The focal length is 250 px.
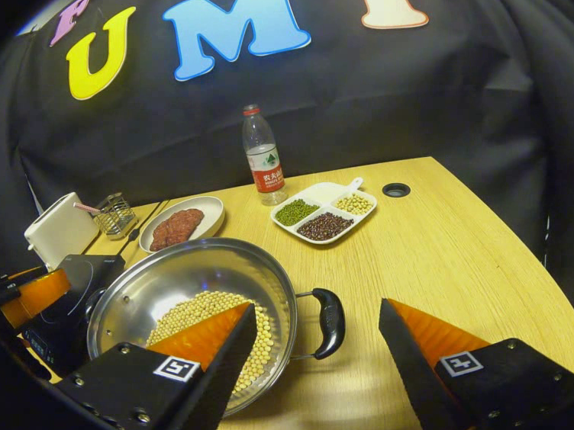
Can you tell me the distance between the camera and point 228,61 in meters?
0.453

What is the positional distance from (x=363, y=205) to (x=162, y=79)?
595 millimetres

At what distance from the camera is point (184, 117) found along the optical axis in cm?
53.5

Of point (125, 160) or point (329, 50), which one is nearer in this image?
point (329, 50)

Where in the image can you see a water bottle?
(263, 155)

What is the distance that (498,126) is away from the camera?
0.385 metres

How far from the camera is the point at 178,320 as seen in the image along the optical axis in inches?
10.73

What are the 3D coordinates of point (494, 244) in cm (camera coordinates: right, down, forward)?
(28.6, 5.1, 24.7)

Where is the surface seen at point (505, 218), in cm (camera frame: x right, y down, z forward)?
(59.5, 1.9, 47.3)

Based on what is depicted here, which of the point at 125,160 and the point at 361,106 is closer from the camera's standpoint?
the point at 361,106

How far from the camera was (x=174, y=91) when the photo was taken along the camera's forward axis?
0.498 metres

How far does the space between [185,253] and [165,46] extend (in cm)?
58.3

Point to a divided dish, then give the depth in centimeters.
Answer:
(322,212), 41.9 centimeters

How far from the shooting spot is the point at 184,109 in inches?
20.64

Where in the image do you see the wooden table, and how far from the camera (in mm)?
[471,261], 244 mm

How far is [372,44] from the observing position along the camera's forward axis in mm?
391

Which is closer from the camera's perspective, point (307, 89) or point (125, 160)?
point (307, 89)

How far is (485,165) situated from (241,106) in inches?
24.82

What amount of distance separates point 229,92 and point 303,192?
0.322 m

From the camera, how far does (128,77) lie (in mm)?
464
